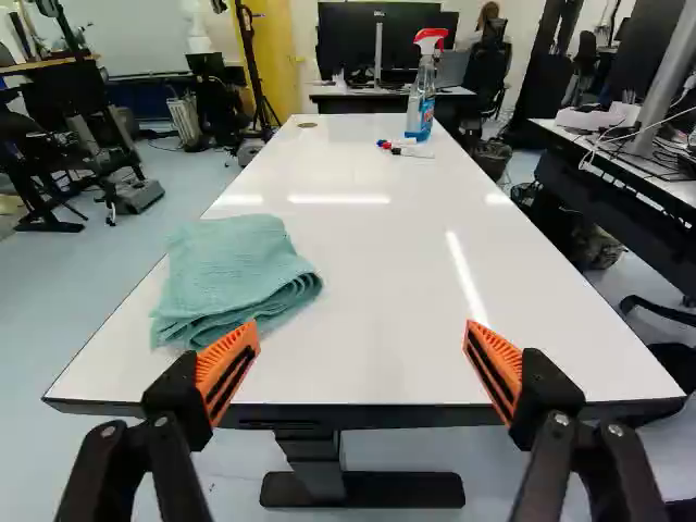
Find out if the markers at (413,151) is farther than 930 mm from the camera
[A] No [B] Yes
A
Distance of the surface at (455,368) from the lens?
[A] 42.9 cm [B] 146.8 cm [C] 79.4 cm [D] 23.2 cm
D
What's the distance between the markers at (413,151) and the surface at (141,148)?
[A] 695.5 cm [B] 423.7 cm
B
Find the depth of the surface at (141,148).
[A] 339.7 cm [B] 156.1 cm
A
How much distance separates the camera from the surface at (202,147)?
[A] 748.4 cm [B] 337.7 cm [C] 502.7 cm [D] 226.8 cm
B
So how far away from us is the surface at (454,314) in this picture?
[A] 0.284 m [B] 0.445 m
A
